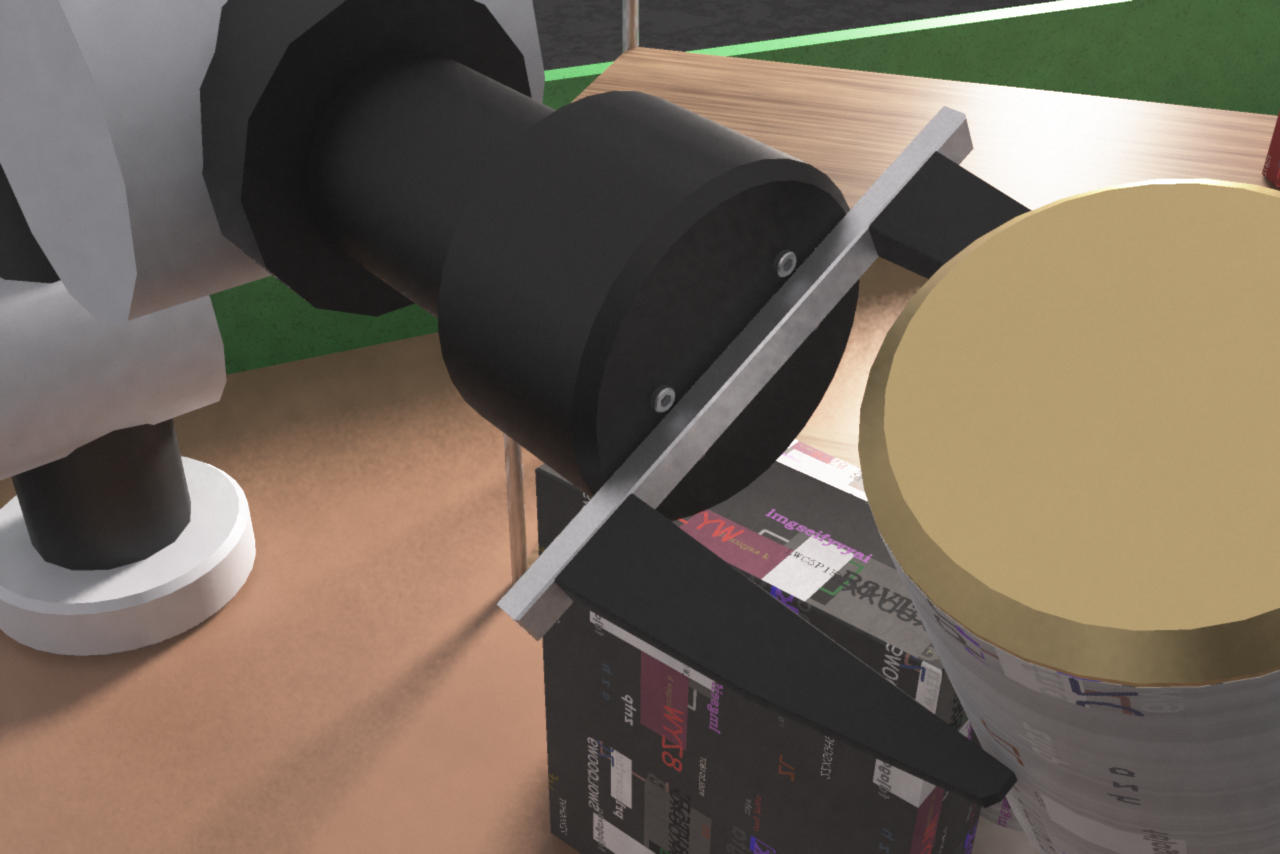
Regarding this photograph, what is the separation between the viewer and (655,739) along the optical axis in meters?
0.506

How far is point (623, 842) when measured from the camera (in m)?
0.553

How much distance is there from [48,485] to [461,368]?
0.476 meters

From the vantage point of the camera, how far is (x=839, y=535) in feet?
1.474

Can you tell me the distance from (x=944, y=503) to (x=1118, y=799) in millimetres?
52

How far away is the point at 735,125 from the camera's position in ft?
2.135

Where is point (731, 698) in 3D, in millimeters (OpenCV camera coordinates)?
(32, 94, 465)

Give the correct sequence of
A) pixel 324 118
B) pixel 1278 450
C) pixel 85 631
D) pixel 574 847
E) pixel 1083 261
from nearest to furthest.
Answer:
pixel 1278 450 < pixel 1083 261 < pixel 324 118 < pixel 574 847 < pixel 85 631

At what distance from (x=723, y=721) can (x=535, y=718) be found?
195mm

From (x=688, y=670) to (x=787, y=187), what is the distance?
271mm

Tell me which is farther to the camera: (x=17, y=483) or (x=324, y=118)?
(x=17, y=483)

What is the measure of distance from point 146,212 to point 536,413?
0.121 m

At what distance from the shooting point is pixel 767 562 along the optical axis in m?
0.437

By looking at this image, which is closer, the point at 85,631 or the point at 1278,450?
the point at 1278,450

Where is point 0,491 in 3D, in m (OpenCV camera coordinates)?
(-0.381, 0.038, 0.798)

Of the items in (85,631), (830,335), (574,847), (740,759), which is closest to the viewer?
(830,335)

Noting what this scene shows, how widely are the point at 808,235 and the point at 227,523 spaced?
1.773ft

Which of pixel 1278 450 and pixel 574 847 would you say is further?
pixel 574 847

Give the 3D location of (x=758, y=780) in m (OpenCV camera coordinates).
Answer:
(0.042, 0.125, 0.475)

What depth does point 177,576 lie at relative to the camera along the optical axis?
680mm

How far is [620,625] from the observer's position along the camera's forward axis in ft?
0.751

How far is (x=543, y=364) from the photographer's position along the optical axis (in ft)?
0.759

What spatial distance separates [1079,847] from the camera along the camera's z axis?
202 millimetres
